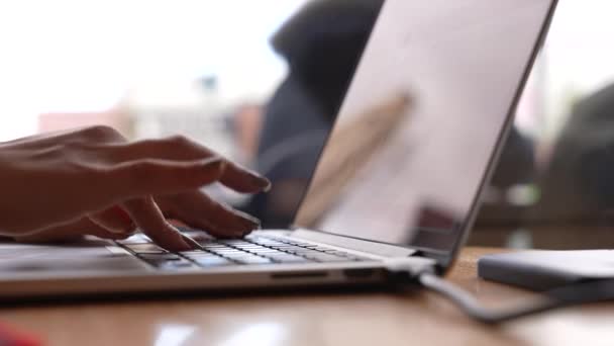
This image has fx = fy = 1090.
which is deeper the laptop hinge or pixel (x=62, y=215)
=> The laptop hinge
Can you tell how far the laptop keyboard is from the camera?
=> 0.571 m
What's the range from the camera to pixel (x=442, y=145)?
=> 0.586 m
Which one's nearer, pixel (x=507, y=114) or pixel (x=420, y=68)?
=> Pixel (x=507, y=114)
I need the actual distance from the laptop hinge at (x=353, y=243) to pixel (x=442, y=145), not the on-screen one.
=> 0.080 m
